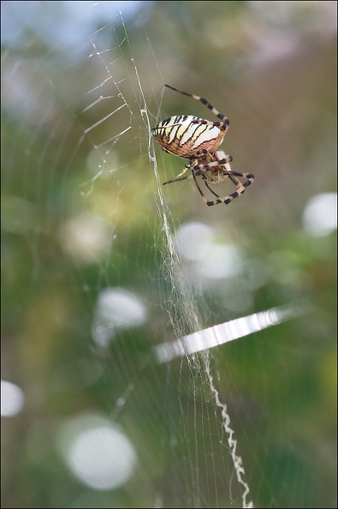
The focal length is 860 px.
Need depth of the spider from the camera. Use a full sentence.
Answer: Measured from the camera, the spider is 0.173m away.
